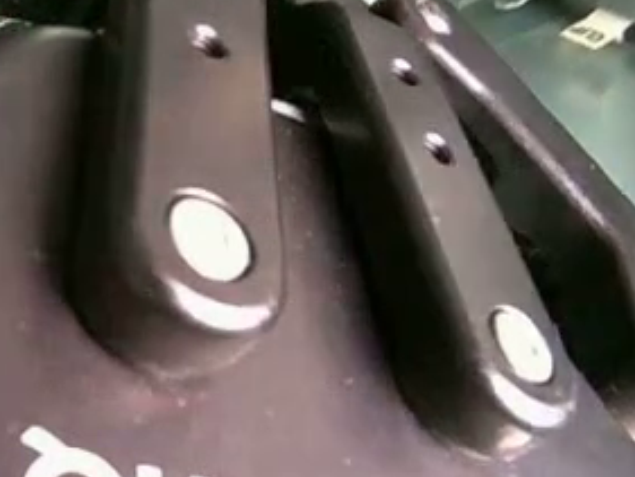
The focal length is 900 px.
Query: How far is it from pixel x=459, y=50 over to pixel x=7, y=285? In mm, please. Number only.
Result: 82
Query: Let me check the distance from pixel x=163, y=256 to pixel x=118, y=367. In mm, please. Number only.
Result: 10
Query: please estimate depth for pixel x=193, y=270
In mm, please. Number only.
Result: 69
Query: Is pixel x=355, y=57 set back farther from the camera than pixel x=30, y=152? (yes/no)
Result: yes
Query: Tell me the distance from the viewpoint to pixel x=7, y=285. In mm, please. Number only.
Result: 68
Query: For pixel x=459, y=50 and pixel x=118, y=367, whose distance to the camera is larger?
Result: pixel x=459, y=50
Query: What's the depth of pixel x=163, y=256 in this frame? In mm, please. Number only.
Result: 68
